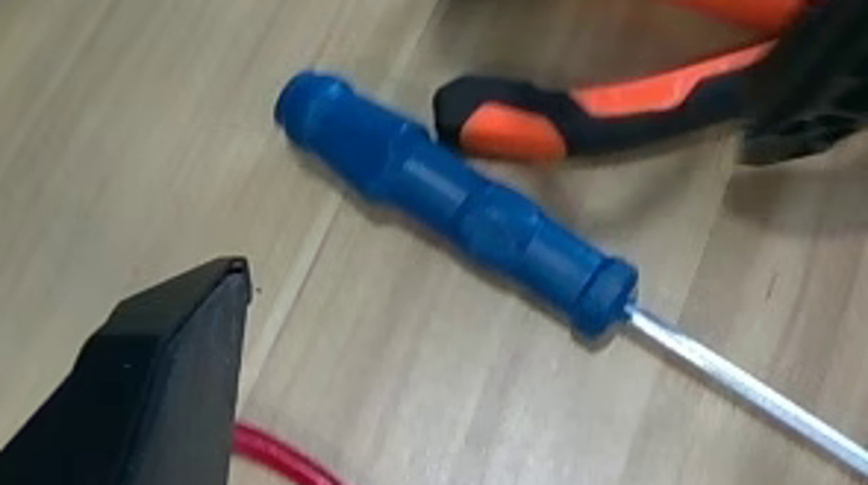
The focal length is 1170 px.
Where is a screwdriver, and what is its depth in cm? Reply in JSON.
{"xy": [378, 148], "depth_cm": 25.7}
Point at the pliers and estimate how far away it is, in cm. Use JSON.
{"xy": [507, 119], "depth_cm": 26.2}
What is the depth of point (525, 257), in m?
0.253
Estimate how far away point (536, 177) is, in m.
0.272
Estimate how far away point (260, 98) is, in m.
0.276
